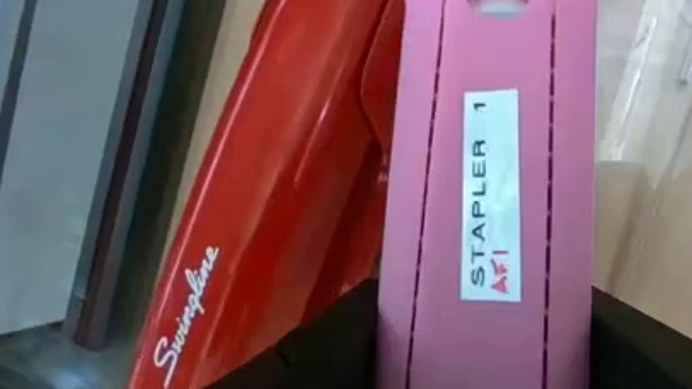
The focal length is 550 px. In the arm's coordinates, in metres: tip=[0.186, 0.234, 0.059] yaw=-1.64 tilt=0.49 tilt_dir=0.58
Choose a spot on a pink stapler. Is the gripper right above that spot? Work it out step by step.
Pink stapler: pixel (484, 202)
Spot straight below the gripper: (470, 303)
Offset right in the picture ≈ 0.008 m
Offset up in the picture ≈ 0.020 m
Picture right, in the arm's axes = (cos(yaw), sin(yaw)) = (cos(-1.64), sin(-1.64)) = (-0.069, -0.998)
Picture up, in the arm's axes = (-sin(yaw), cos(yaw)) = (0.998, -0.069)
Move = offset right × picture right + offset up × picture up = 0.008 × (-0.069, -0.998) + 0.020 × (0.998, -0.069) = (0.019, -0.009) m
New position = tip + move = (0.186, 0.234) + (0.019, -0.009) = (0.205, 0.225) m
Length of the move = √(0.019² + (-0.009)²) = 0.021 m
Lined up (within 0.02 m)? 0.021 ≥ 0.02, so no
